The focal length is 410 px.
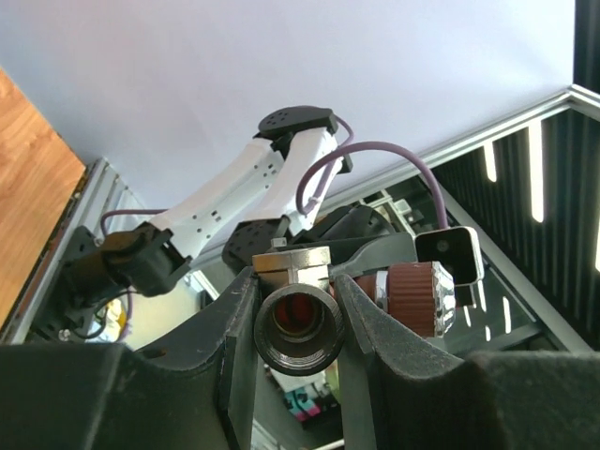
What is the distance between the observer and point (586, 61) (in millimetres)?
2304

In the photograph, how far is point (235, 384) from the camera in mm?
81

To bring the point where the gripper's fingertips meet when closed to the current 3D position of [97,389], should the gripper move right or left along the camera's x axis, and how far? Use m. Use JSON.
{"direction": "left", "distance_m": 0.017}

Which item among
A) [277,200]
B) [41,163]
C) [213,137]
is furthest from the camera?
[213,137]

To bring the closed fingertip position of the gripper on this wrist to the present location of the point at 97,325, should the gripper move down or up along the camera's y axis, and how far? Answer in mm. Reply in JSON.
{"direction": "down", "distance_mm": 118}

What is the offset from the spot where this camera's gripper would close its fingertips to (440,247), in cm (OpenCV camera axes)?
(10.4, -0.3, 15.0)

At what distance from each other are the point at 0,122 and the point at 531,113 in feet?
3.07

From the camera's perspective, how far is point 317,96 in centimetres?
76.5

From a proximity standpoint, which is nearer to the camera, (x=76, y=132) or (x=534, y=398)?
(x=534, y=398)

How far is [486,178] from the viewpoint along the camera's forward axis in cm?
428.9

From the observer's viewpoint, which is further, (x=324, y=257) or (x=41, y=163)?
(x=41, y=163)

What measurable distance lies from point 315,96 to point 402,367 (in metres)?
0.75

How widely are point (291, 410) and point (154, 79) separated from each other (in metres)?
4.00

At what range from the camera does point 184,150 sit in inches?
31.25

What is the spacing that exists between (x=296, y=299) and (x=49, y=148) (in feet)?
2.10

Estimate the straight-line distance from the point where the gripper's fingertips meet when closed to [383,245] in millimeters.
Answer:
122

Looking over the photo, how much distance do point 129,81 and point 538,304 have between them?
172.63 inches

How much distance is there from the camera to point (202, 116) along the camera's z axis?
0.76 meters

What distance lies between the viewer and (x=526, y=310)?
403.3cm

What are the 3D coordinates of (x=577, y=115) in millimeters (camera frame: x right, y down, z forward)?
(1823, -719, 2633)

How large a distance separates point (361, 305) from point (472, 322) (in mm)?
4630

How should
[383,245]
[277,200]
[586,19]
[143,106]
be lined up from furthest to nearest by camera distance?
[586,19] > [143,106] > [277,200] > [383,245]

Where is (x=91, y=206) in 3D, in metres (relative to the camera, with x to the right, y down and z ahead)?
(-0.342, -0.030, 0.662)

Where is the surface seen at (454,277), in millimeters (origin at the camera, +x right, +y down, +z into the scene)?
(112, 38, 294)

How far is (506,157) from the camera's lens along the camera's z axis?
3734 millimetres

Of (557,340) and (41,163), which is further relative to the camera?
(557,340)

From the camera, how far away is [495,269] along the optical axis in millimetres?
4418
